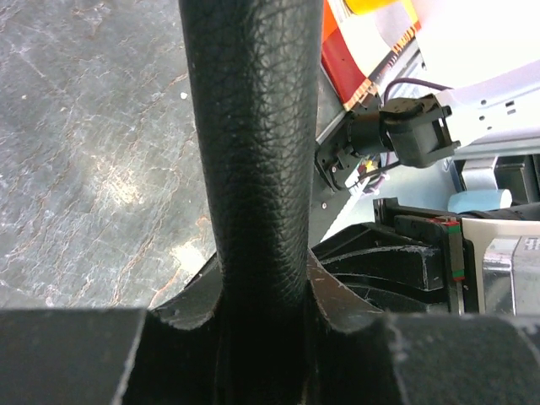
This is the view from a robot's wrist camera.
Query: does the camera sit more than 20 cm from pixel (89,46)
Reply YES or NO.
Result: YES
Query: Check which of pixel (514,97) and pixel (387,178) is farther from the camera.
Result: Pixel (387,178)
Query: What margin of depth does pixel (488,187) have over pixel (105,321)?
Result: 69.9 cm
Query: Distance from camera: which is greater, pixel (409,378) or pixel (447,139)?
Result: Pixel (447,139)
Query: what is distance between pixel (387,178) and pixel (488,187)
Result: 31.3 cm
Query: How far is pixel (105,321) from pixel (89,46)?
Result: 32.4 cm
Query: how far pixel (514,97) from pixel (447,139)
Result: 7.8 cm
